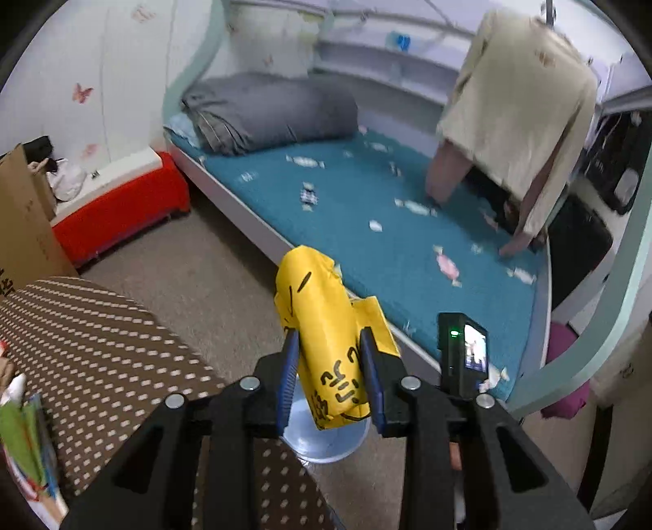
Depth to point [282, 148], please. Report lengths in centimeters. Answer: The depth of point [282, 148] is 107.3 centimeters.
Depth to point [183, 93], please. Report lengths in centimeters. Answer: Point [183, 93] appears at a camera distance of 98.5 centimeters.
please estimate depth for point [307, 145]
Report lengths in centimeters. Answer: Looking through the camera, point [307, 145] is about 114.6 centimeters away.
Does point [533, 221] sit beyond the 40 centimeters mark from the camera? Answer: Yes
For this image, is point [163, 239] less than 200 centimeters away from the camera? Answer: Yes
